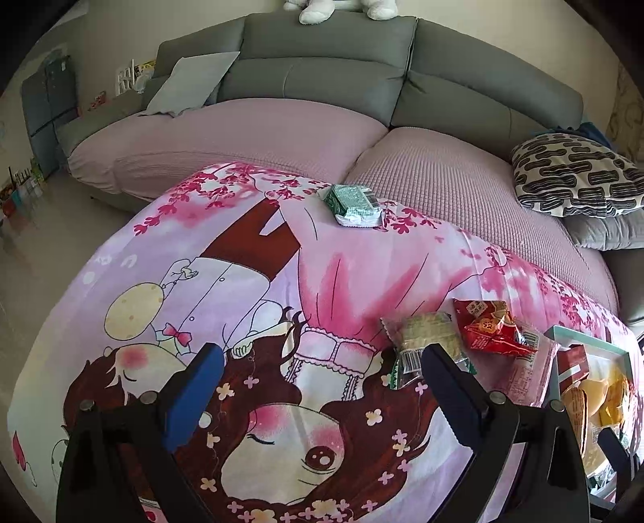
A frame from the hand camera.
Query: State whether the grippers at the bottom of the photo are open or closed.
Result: The grippers are open.
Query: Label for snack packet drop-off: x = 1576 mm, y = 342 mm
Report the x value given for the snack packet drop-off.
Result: The x value is 1576 mm.
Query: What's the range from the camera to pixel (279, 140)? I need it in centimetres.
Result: 46.7 cm.
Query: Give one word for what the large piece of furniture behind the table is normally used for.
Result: Sitting
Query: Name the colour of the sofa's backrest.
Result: The sofa's backrest is grey.
